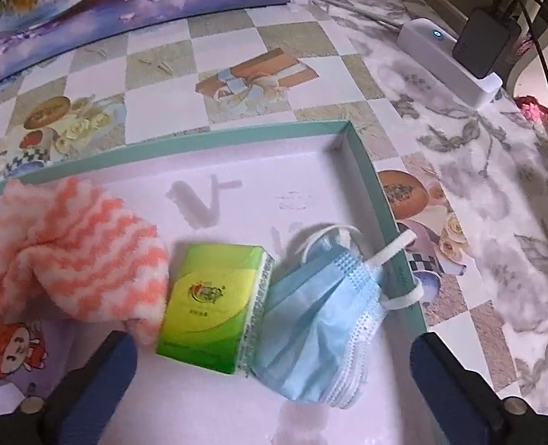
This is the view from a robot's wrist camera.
Question: How much distance separates the camera from the blue face mask in cm? Don't guess: give "skip" if it isn't shown.
Answer: 16.1

Question: Find a teal-rimmed box and give the pixel. Don't guess: give "skip" if it isn't shown.
Answer: [366, 162]

Question: Let me know the depth of the orange-striped fluffy cloth. I need it in cm. Don't guess: give "skip" if it isn't shown.
Answer: 15.7

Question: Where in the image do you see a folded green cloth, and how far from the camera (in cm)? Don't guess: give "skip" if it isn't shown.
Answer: skip

Question: At which pixel can you see a green tissue pack, and how far away, in cm? Don't guess: give "skip" if it isn't shown.
Answer: [213, 308], 15.5 centimeters

